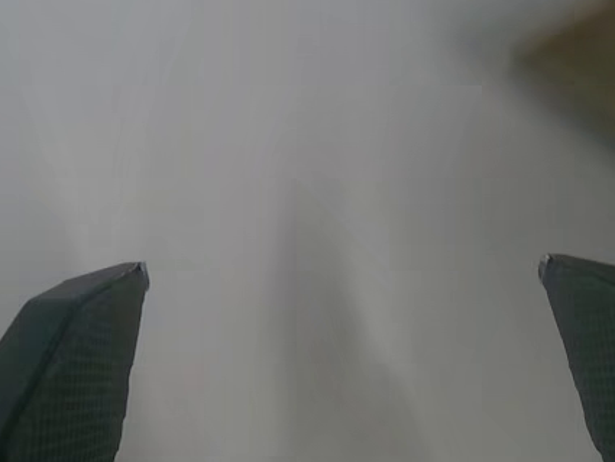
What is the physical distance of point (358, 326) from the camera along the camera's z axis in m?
0.145

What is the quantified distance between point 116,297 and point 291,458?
0.197ft

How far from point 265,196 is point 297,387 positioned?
0.196 feet

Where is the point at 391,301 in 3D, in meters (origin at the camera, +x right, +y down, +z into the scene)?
(0.021, 0.018, 0.147)

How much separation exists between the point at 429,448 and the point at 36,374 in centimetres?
9.0

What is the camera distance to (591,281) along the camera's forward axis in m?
0.086

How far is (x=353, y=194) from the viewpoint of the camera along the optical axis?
0.554 ft

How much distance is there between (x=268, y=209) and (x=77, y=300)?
0.097 metres

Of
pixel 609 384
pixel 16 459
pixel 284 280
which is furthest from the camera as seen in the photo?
pixel 284 280

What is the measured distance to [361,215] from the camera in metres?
0.165

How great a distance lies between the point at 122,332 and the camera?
0.085 metres

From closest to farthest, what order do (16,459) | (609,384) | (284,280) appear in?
(16,459)
(609,384)
(284,280)

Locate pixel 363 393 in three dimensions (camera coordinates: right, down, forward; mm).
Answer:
(13, 39, 134)

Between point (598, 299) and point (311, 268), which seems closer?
point (598, 299)

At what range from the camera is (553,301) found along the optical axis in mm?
98

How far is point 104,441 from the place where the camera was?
7.5cm

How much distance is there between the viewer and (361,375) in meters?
0.137

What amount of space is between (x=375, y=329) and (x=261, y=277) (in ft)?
0.110

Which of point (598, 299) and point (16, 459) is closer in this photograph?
point (16, 459)

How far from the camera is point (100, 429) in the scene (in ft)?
0.243

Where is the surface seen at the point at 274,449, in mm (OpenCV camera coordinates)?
(-7, 48, 122)

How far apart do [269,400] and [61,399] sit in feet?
0.236
